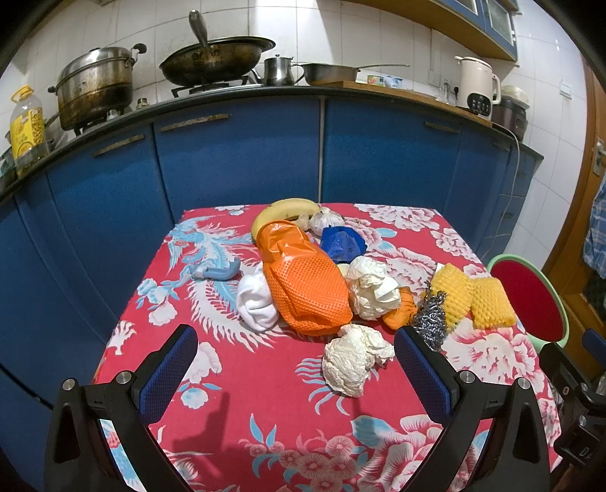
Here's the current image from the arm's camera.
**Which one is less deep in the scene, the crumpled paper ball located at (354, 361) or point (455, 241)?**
The crumpled paper ball located at (354, 361)

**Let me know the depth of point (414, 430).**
5.7 inches

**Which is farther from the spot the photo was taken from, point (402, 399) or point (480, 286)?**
Point (480, 286)

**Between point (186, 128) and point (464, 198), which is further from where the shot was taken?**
Point (464, 198)

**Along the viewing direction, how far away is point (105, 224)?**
18.3 inches

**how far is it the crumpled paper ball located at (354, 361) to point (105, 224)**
25.8 inches

